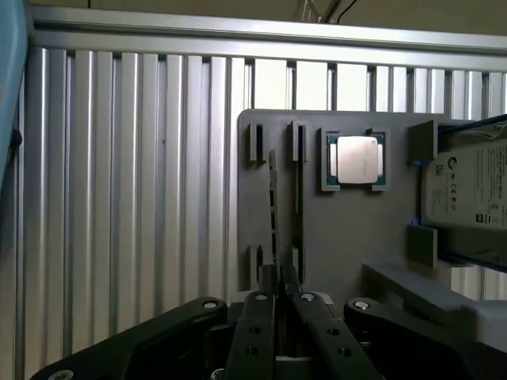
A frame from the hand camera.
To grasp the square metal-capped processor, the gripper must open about 0.038 m.
